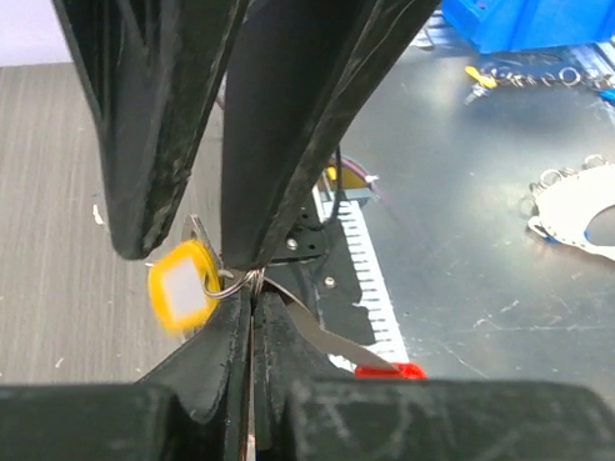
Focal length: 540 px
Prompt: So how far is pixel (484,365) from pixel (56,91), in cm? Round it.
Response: Approximately 60cm.

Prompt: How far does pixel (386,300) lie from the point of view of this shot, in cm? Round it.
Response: I'd say 52cm.

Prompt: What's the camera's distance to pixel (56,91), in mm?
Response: It's roughly 679mm from the lens.

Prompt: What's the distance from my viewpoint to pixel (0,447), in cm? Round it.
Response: The camera is 3cm from pixel (0,447).

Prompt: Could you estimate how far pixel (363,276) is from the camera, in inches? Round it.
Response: Somewhere near 21in.

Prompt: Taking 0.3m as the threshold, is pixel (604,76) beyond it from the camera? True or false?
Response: true

